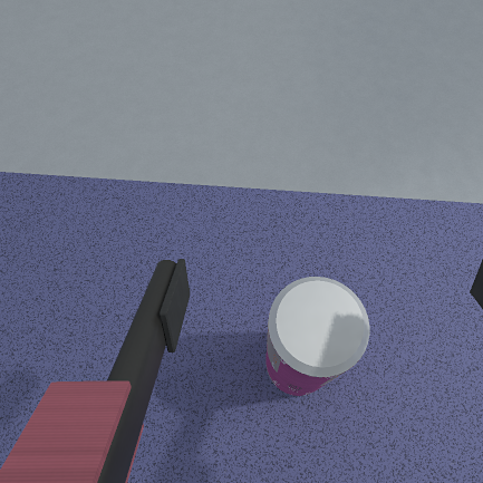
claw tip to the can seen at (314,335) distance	5.6 centimeters
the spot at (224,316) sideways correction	6.1 centimeters left
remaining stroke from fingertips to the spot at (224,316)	13.0 centimeters
